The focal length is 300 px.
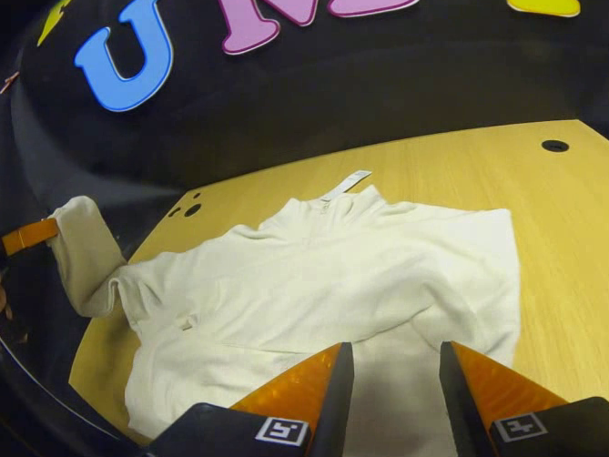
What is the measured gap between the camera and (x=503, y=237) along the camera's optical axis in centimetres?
27.1

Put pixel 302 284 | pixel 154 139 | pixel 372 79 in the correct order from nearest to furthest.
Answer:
pixel 302 284 < pixel 372 79 < pixel 154 139

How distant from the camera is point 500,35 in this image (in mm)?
335

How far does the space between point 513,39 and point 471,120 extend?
23.9 centimetres

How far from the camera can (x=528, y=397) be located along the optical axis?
0.215 feet

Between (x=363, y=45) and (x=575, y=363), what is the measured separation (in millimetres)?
597

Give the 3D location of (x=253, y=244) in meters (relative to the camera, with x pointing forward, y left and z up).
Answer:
(0.484, 0.086, -0.030)

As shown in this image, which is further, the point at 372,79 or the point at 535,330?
the point at 372,79

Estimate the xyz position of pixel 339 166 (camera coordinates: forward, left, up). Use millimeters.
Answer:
(620, -71, 153)

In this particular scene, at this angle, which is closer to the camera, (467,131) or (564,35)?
(564,35)

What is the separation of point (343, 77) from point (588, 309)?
0.569m

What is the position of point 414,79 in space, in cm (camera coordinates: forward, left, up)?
(47.2, -19.3, 33.1)

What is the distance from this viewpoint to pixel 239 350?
12.02 inches

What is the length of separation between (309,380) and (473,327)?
167 mm

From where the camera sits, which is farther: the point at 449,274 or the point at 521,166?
the point at 521,166

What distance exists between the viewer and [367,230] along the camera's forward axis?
385 mm

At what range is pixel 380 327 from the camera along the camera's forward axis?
0.808 ft

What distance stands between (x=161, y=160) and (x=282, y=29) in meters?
0.487

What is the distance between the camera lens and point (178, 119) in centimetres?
62.2

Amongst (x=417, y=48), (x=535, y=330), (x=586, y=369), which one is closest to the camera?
(x=586, y=369)

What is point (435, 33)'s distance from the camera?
1.224ft

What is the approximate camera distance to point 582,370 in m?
0.128

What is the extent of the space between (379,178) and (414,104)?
207 mm
